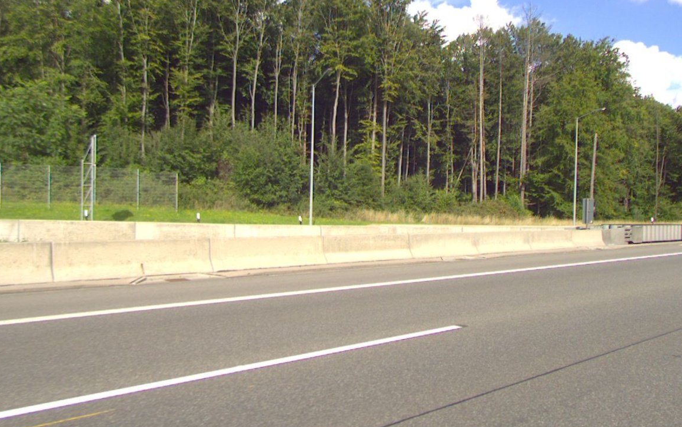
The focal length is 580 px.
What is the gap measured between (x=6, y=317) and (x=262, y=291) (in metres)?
4.25

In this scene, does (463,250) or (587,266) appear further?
(463,250)

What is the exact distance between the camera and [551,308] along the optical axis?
917cm

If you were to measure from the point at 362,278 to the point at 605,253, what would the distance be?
42.5ft

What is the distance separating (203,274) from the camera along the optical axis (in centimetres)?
1321

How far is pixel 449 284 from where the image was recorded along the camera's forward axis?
470 inches

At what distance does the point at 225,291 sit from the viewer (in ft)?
35.0

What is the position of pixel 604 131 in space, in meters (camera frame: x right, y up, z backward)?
(31.76, 9.55, -71.44)

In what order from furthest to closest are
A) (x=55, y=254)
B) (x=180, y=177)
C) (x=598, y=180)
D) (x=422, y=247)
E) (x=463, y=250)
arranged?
(x=598, y=180)
(x=180, y=177)
(x=463, y=250)
(x=422, y=247)
(x=55, y=254)

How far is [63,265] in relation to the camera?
11.5 metres

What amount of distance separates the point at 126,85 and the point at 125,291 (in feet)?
188

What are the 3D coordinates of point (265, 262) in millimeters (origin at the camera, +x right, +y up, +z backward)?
(-1886, -1171, -14565)

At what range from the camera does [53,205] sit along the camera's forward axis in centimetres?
3404

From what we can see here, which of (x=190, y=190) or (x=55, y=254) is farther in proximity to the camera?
(x=190, y=190)

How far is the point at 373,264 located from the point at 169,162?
1312 inches

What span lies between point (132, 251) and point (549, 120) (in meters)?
70.4

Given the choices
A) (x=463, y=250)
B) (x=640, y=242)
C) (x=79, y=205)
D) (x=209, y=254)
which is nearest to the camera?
(x=209, y=254)

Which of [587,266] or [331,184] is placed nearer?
[587,266]

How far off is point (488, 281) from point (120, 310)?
24.9 feet

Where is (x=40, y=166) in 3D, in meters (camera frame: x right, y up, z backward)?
(-20.96, 3.15, -40.28)

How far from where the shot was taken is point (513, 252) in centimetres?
2073

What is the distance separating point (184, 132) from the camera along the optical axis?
4792cm

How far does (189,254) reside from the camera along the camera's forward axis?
525 inches
